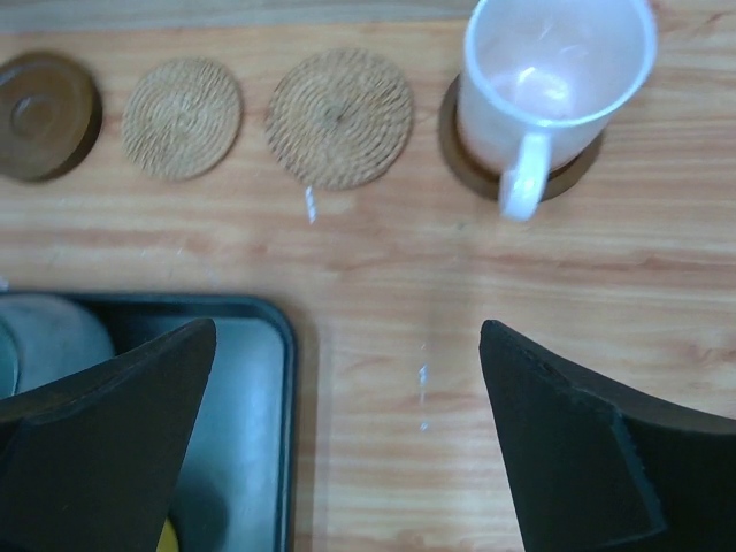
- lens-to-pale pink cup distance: 10.8 inches
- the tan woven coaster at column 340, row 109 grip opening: 4.2 inches
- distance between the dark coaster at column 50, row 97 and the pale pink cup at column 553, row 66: 14.9 inches
